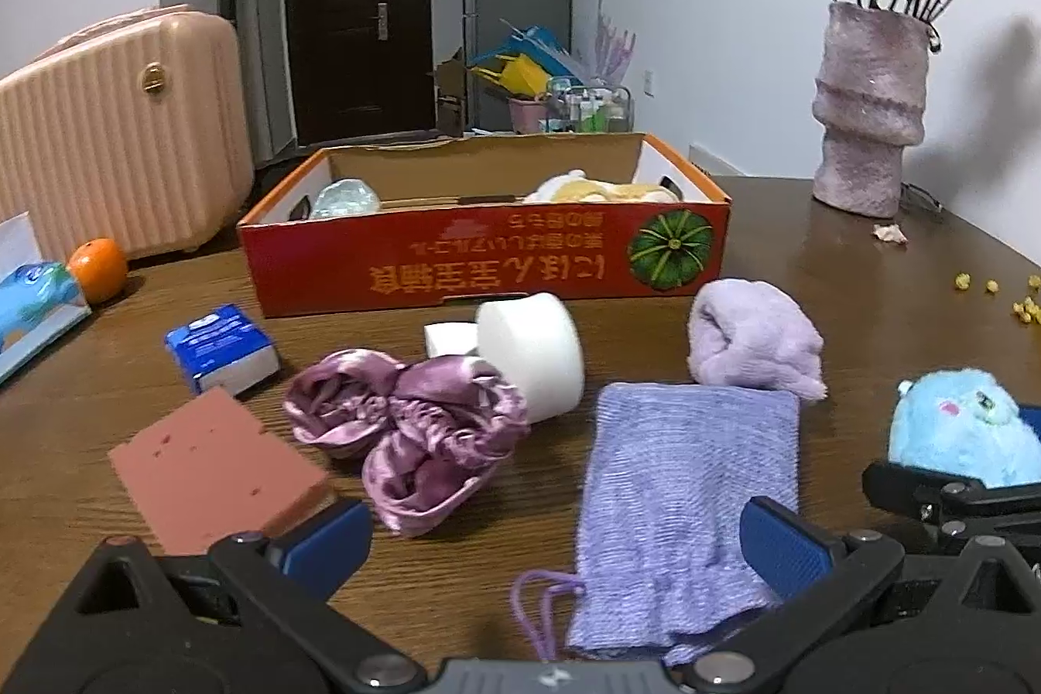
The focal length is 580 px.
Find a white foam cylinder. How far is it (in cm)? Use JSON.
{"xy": [538, 347], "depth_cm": 25.1}
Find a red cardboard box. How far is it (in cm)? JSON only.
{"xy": [484, 269], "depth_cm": 37.1}
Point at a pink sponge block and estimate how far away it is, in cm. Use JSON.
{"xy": [213, 470], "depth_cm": 20.5}
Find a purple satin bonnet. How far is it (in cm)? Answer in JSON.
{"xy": [414, 439], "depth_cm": 22.9}
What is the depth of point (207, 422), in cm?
22.9
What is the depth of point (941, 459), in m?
0.17
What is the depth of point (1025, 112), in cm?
48.7
